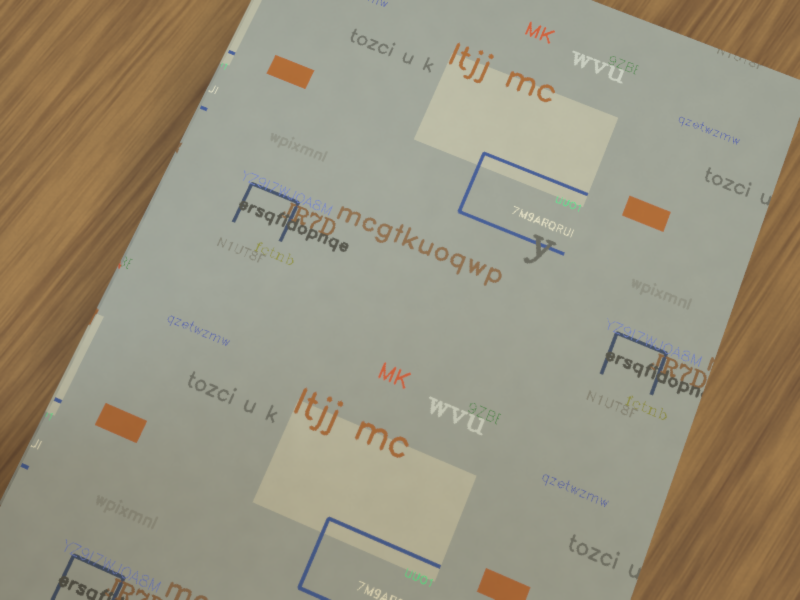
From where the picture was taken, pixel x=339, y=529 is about 7.7 inches away.
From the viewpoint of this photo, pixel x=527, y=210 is 8.3 inches away.
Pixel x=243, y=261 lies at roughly 8.2 inches from the camera.
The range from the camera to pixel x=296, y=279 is 8.2 inches.
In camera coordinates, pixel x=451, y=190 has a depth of 8.4 inches.
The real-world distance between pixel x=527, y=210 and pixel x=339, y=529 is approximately 3.4 inches.
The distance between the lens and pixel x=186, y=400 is 7.9 inches.
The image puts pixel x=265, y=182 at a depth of 8.4 inches.
